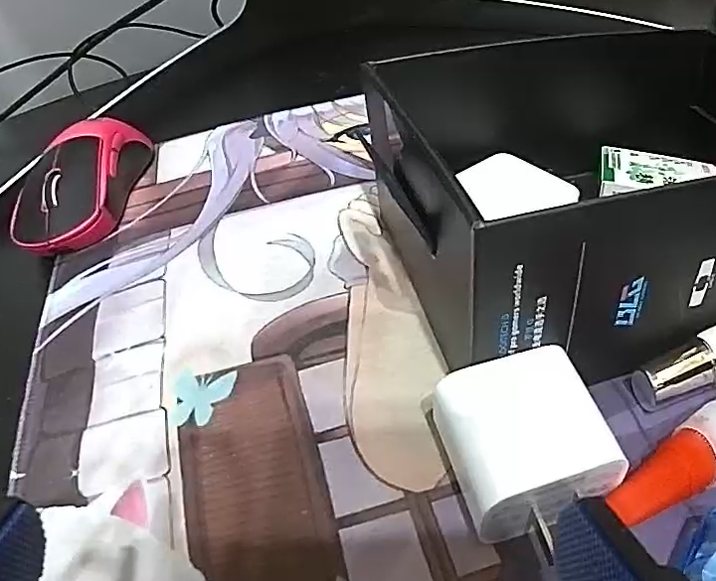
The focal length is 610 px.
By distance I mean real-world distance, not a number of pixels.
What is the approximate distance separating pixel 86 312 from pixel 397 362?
0.452 ft

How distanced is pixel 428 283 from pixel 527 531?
0.288 ft

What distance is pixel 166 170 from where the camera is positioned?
1.094ft

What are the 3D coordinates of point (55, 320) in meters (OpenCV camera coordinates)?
(-0.133, 0.012, 0.246)

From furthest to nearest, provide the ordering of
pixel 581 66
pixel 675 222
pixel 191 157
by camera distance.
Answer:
pixel 191 157 → pixel 581 66 → pixel 675 222

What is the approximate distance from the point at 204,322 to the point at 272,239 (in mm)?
54

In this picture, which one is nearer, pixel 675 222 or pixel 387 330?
pixel 675 222

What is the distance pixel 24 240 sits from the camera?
0.888 feet

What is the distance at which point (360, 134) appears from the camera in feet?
1.091

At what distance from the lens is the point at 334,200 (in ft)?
0.937

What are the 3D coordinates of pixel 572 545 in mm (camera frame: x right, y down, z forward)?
(42, 48, 104)

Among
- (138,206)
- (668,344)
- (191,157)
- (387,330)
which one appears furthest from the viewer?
(191,157)

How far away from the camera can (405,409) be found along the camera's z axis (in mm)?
191

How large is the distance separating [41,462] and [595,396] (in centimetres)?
18.9

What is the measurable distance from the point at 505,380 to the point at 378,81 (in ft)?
0.370

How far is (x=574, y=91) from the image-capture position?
248 millimetres

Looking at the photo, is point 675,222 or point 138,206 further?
point 138,206

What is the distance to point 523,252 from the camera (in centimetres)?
14.5

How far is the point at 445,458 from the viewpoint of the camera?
0.175 m

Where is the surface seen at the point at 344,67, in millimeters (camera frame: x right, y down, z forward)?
(-7, -160, 416)

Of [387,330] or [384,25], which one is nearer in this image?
[387,330]

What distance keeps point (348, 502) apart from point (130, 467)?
7.3 centimetres

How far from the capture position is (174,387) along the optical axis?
0.209 metres
